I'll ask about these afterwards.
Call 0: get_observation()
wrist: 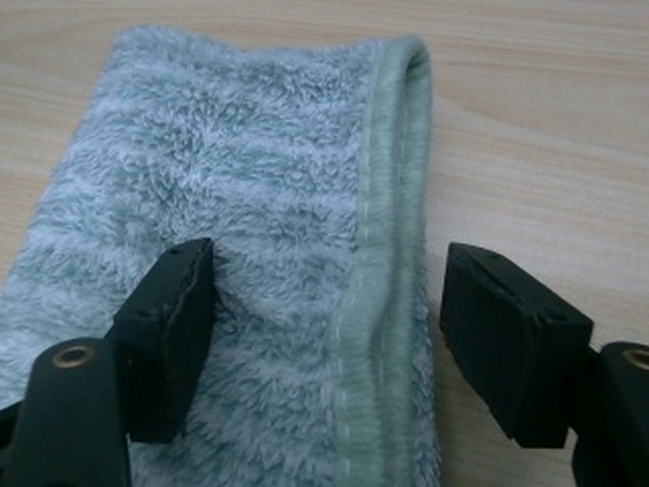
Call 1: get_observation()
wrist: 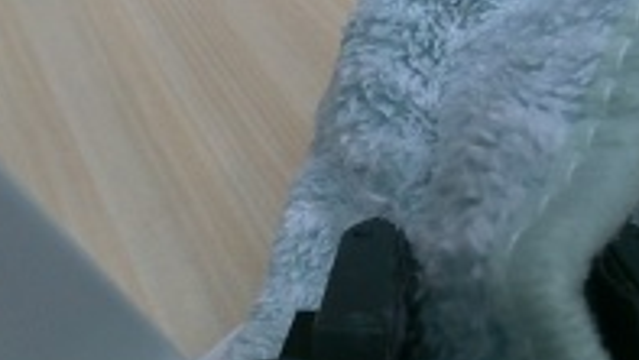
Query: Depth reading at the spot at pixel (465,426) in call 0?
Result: 101 millimetres.
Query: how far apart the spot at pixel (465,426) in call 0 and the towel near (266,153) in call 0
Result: 79 millimetres.
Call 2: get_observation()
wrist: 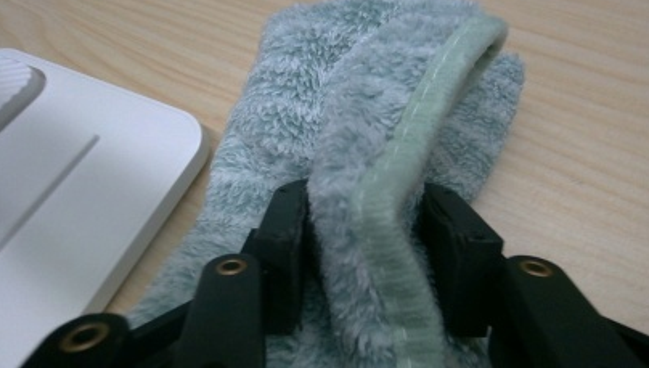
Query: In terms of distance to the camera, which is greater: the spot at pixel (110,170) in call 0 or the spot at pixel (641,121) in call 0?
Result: The spot at pixel (641,121) in call 0.
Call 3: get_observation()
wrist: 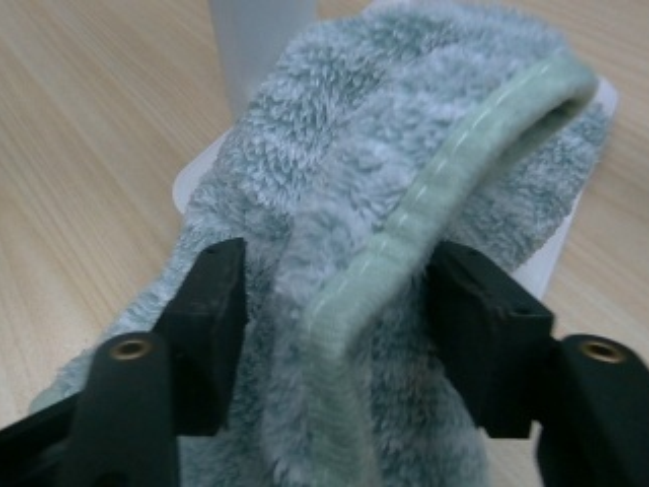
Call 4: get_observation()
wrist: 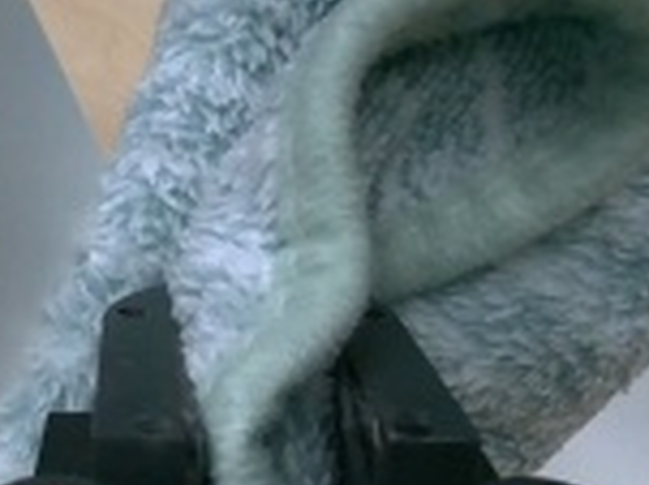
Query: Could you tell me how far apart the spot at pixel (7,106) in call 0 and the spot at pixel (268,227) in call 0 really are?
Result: 122 millimetres.
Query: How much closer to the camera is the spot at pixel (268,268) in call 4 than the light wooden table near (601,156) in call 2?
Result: 32 millimetres.
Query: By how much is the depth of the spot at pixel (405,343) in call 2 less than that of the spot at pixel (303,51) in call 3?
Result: 38 millimetres.
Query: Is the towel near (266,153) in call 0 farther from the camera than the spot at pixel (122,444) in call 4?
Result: Yes.
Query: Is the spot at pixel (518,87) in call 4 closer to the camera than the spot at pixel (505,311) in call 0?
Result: No.
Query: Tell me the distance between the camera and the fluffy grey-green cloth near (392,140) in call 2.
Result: 81 millimetres.
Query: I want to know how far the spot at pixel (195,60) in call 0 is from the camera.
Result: 120 millimetres.
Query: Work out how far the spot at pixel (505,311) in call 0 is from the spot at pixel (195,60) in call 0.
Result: 101 millimetres.
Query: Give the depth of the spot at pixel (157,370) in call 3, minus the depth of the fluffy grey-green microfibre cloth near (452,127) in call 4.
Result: -43 millimetres.
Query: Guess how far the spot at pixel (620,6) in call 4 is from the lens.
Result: 101 millimetres.
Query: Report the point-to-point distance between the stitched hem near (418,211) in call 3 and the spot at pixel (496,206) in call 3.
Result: 50 millimetres.
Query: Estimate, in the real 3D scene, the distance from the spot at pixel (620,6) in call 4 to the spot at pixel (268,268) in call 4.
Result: 44 millimetres.
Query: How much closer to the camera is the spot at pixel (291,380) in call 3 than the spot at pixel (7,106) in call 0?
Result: 63 millimetres.
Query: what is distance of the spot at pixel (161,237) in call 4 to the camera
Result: 97 millimetres.
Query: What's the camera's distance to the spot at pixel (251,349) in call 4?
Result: 85 millimetres.
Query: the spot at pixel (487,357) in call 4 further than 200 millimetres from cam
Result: No.
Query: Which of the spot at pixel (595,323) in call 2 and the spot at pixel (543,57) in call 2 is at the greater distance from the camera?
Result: The spot at pixel (543,57) in call 2.
